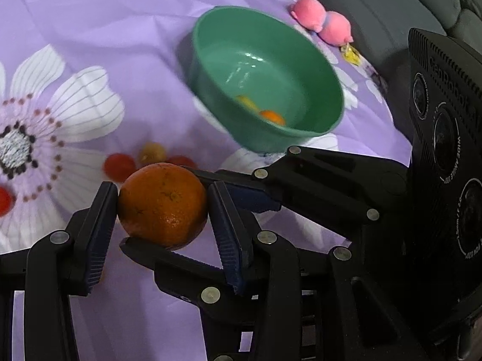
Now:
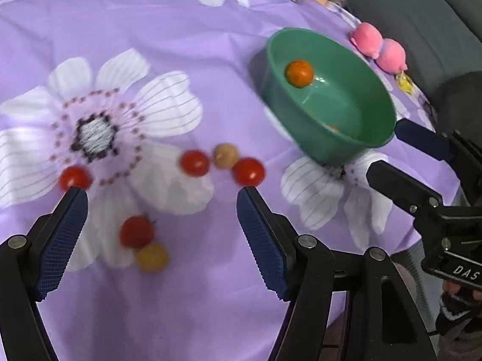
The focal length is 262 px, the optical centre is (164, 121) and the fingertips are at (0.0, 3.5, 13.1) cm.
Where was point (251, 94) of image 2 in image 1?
[177, 84]
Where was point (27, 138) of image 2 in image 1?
out of view
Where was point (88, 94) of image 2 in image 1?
[1, 104]
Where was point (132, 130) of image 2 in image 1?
[50, 138]
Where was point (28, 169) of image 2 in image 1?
out of view
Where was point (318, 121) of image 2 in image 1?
[249, 110]
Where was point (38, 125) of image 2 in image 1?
out of view
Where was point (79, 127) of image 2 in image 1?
out of view
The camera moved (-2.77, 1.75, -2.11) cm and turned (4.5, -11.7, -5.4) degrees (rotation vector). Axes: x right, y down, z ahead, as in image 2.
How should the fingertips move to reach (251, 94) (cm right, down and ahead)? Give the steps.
In image 1: (177, 84)
Lens distortion: too large to triangulate
Estimated depth ≈ 29.2 cm
Right of the camera ≈ 10.0 cm
Down from the camera ≈ -3.1 cm
From the fingertips = (right, down, depth) - fingertips = (10.0, -3.1, 29.2) - (0.0, 3.5, 13.1) = (10.0, -6.6, 16.1) cm
Between the fingers? no
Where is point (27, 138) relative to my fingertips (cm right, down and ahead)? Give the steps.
In image 1: out of view, so can't triangulate
Estimated depth ≈ 23.1 cm
Right of the camera ≈ -13.4 cm
Down from the camera ≈ 1.7 cm
From the fingertips = (right, down, depth) - fingertips = (-13.4, 1.7, 23.1) - (0.0, 3.5, 13.1) = (-13.4, -1.8, 10.0) cm
Between the fingers? no
